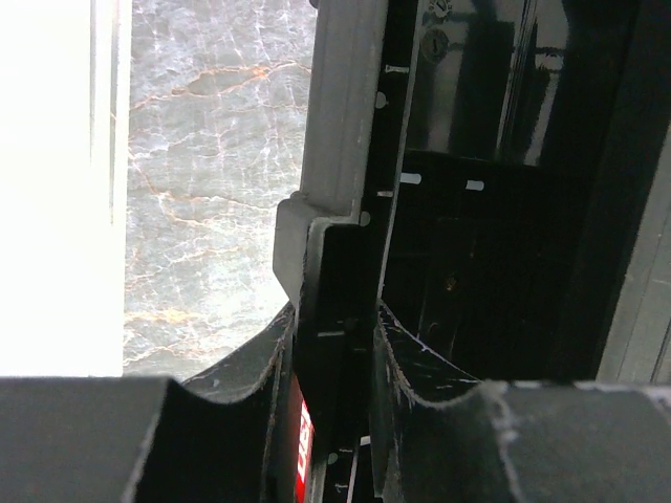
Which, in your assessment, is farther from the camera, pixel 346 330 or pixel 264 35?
pixel 264 35

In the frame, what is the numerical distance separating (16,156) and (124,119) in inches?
3.65

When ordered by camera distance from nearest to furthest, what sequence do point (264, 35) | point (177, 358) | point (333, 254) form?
1. point (333, 254)
2. point (264, 35)
3. point (177, 358)

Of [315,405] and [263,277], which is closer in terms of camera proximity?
[315,405]

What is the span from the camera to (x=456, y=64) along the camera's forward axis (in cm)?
20.0

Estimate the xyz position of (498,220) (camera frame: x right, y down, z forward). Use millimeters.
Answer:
(83, -17, 218)

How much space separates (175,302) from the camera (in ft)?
1.138

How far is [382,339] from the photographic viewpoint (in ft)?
0.343

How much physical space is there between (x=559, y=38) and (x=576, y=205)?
87 mm

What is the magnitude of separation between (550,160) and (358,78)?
0.147 meters

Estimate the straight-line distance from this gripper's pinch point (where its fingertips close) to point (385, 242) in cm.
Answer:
3.6

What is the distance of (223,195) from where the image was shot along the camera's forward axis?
1.059 ft

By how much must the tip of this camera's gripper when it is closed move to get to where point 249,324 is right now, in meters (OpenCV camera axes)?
(-0.076, 0.041, 0.196)

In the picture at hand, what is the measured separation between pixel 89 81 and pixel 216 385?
335mm

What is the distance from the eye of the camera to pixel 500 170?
21.6 cm

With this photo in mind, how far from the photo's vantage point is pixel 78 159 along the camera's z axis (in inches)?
12.97

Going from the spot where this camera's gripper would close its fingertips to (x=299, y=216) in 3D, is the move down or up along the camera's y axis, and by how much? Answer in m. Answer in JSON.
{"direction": "up", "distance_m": 0.032}

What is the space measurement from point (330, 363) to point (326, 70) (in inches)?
3.87

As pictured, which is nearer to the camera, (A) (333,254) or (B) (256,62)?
(A) (333,254)

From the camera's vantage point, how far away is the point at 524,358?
22.2cm

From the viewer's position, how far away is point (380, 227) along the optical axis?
0.126 m

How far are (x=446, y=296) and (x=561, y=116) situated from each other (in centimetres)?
11.3

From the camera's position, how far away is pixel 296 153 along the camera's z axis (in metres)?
0.311

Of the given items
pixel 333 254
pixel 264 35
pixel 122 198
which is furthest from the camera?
pixel 122 198

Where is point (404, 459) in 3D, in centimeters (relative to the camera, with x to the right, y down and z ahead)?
(1.0, 3.4, 6.8)

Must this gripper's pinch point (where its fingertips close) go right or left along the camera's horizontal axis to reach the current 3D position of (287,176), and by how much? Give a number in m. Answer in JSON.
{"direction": "left", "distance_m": 0.039}

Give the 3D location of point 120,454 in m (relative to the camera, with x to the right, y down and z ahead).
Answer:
(-0.017, 0.015, 0.031)
